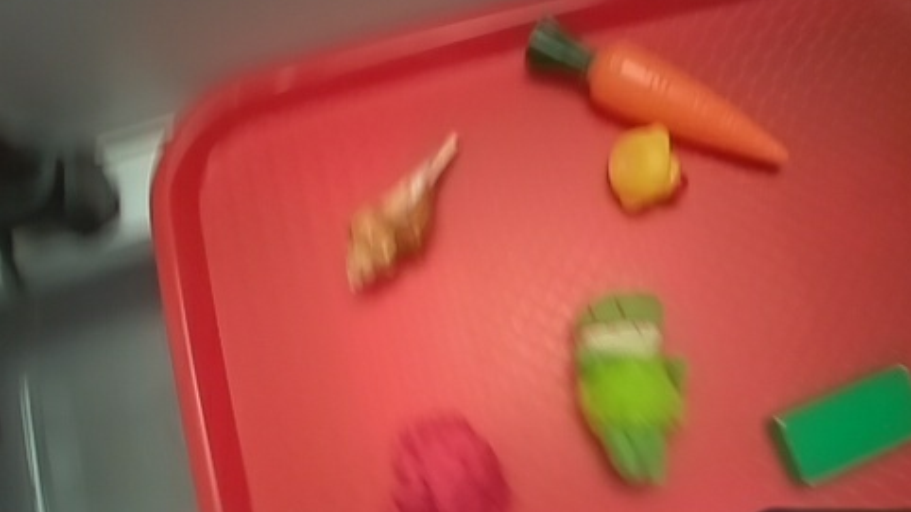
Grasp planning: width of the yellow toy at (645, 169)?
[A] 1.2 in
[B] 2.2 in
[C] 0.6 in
A
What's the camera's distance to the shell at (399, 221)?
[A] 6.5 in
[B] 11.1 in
B
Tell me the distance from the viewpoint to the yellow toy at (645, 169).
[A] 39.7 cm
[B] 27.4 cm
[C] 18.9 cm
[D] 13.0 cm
B
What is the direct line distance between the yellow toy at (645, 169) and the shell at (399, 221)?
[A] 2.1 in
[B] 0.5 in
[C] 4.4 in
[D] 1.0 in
C
